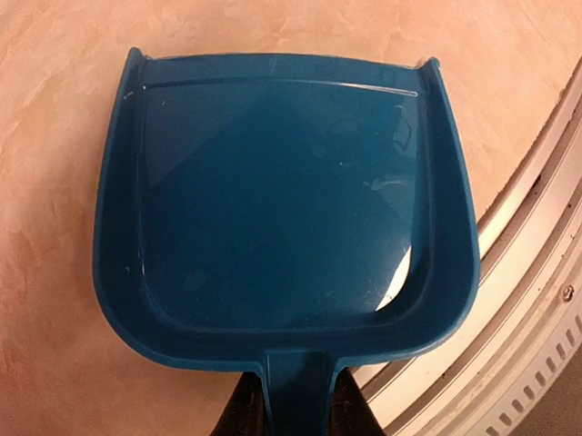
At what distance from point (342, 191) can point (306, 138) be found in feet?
0.075

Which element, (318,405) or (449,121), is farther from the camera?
(449,121)

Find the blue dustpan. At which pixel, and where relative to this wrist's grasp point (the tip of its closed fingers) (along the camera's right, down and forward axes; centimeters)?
(282,209), offset (-0.5, -5.4, 1.6)

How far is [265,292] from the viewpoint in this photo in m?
0.106

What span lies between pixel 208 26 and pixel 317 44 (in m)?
0.047

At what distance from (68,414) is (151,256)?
0.114m

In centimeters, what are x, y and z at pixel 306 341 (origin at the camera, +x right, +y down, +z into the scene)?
(0.4, 3.7, 9.2)

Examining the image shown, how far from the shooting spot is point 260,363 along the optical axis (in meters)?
0.075

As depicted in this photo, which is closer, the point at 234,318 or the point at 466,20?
the point at 234,318

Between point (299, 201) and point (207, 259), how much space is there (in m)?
0.037

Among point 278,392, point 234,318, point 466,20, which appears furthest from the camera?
point 466,20

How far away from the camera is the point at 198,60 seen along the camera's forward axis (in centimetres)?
11.1

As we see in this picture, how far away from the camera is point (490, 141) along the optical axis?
0.422 feet

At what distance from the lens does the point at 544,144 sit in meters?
0.132

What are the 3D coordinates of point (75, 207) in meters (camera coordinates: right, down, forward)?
(-0.092, -0.005, 0.115)

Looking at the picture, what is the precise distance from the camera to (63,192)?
11.4 centimetres

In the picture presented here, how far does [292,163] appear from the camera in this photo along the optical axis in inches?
4.39

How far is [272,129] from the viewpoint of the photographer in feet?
0.366
